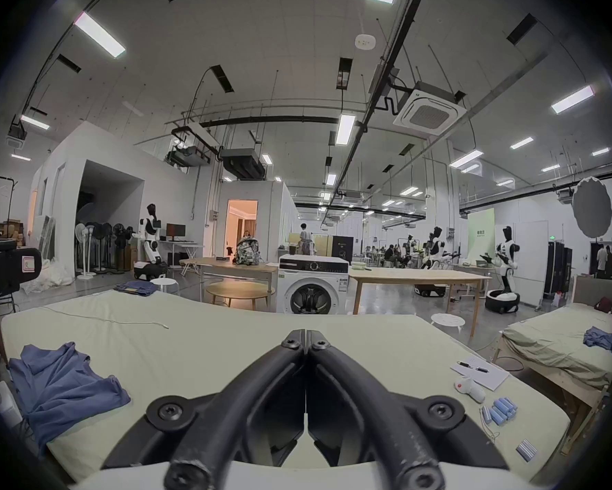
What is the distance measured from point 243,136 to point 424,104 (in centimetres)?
691.5

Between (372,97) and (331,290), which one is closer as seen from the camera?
(331,290)

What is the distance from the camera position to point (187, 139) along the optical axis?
15.591ft

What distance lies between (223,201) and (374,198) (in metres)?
6.40

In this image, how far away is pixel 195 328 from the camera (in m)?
0.72

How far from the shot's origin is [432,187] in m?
5.85

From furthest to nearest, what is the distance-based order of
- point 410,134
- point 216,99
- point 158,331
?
point 410,134 > point 216,99 > point 158,331

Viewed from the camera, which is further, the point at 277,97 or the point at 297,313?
the point at 277,97

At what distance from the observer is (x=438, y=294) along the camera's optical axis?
3.56 m

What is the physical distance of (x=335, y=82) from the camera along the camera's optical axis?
13.172ft

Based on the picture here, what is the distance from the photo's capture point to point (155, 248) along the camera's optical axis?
3.28 meters

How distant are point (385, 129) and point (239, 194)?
19.066 feet

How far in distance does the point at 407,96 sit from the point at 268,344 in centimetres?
362.2

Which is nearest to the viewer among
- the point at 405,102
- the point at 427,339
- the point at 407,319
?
the point at 427,339

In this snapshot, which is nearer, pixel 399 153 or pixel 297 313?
pixel 297 313

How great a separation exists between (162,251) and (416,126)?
688.6 cm

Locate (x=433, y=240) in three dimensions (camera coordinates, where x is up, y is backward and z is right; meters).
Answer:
(0.116, -3.826, 2.882)

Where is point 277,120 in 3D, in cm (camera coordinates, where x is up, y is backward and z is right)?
(282.6, -384.3, -64.0)

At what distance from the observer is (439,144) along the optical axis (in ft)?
18.18

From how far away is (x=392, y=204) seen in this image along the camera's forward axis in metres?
8.12

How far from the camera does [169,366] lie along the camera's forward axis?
432 mm

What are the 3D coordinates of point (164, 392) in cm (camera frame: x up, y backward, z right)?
(-38.5, -32.3, -36.9)

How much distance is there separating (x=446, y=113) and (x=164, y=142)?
25.465 feet
